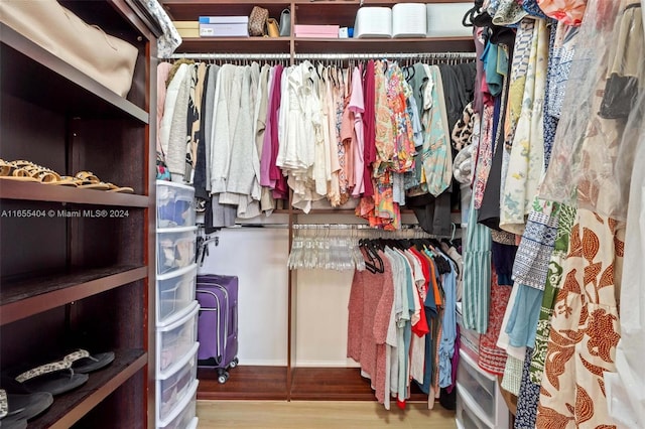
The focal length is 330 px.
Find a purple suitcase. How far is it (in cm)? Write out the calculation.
Position in the image: (218, 322)
Edges: (216, 275), (220, 382)
Span in pixels = √((220 − 216)² + (382 − 275)²) = 107 px
Physical span ≈ 58.7 cm
Distance = focal length × physical span / span in pixels = 330 × 58.7 / 107 = 181.0 cm
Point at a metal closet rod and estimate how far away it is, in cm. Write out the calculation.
Position in the image: (336, 55)
Edges: (169, 58), (475, 55)
Span in pixels = √((475 − 169)² + (58 − 55)²) = 306 px
Physical span ≈ 160.4 cm
Distance = focal length × physical span / span in pixels = 330 × 160.4 / 306 = 173.0 cm
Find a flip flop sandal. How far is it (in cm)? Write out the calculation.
Position in the image: (53, 376)
Edges: (19, 385), (89, 354)
Span in pixels = √((89 − 19)² + (385 − 354)²) = 77 px
Physical span ≈ 21.8 cm
Distance = focal length × physical span / span in pixels = 330 × 21.8 / 77 = 93.4 cm
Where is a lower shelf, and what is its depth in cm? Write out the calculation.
Position in the image: (300, 384)
Edges: (200, 382), (425, 396)
Span in pixels = √((425 − 200)² + (396 − 382)²) = 225 px
Physical span ≈ 123.8 cm
Distance = focal length × physical span / span in pixels = 330 × 123.8 / 225 = 181.6 cm
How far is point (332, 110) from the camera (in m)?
1.651
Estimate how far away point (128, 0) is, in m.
1.013
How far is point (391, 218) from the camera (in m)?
1.668
